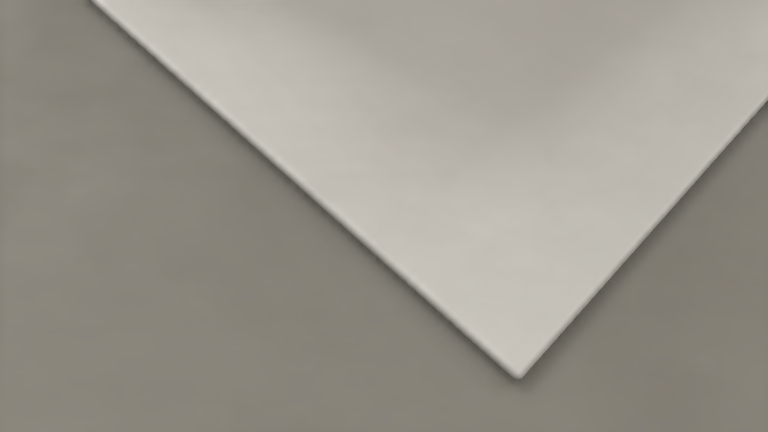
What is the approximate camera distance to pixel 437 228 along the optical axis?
0.227 metres

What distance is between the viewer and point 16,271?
0.657ft

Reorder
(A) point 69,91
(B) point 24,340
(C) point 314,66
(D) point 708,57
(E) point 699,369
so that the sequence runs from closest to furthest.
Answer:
1. (B) point 24,340
2. (E) point 699,369
3. (A) point 69,91
4. (C) point 314,66
5. (D) point 708,57

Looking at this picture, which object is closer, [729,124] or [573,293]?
[573,293]

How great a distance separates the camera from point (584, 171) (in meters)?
0.253

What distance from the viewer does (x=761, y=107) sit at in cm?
29.6

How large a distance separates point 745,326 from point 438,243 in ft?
0.346

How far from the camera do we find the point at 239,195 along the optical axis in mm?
228

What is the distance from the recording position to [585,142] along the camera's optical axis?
0.262 metres

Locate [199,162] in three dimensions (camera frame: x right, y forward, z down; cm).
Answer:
(-6.2, 23.3, -1.8)

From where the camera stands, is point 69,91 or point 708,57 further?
point 708,57

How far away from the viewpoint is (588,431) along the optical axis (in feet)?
0.652

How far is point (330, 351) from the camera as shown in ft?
0.659

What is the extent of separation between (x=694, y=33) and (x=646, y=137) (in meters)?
0.079

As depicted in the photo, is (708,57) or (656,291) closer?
(656,291)

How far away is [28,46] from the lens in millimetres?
252

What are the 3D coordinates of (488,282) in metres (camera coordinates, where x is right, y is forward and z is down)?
(0.033, 0.218, 0.021)

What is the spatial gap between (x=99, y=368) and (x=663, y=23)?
27.3cm

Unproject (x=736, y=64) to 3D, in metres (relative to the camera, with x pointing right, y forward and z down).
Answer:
(0.155, 0.305, -0.067)

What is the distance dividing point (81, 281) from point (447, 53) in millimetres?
162

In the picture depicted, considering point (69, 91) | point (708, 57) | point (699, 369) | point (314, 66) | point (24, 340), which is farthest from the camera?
point (708, 57)

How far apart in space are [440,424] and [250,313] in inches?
2.50
